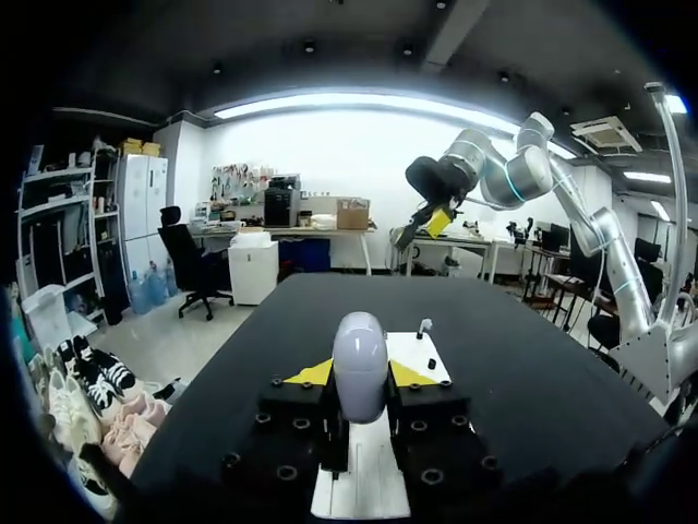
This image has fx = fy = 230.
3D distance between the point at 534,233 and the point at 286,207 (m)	3.53
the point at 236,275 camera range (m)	2.02
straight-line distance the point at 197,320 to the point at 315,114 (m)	3.05
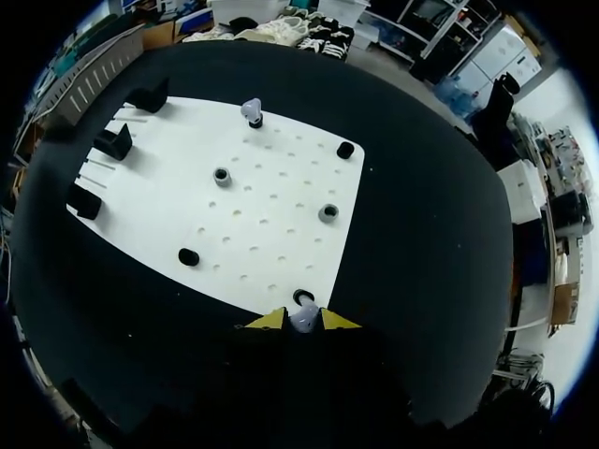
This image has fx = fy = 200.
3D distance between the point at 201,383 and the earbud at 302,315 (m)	0.11
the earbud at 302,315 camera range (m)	0.09
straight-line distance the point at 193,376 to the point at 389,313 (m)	0.17
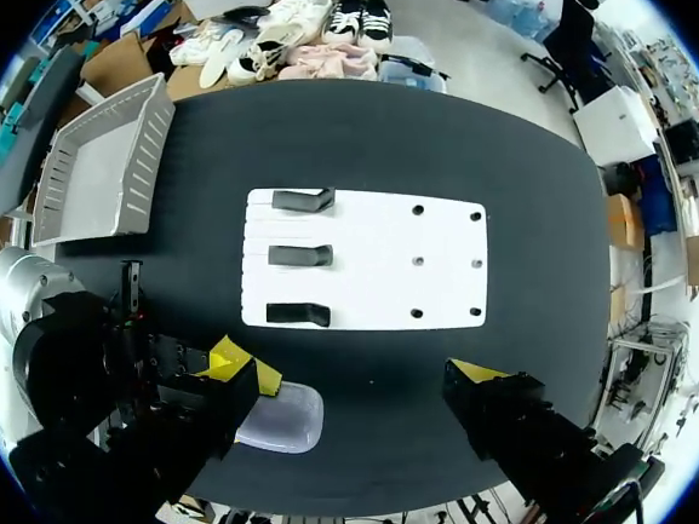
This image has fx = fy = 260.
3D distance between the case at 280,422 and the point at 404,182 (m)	0.29
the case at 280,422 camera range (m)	0.09
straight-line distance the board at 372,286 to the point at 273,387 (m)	0.20
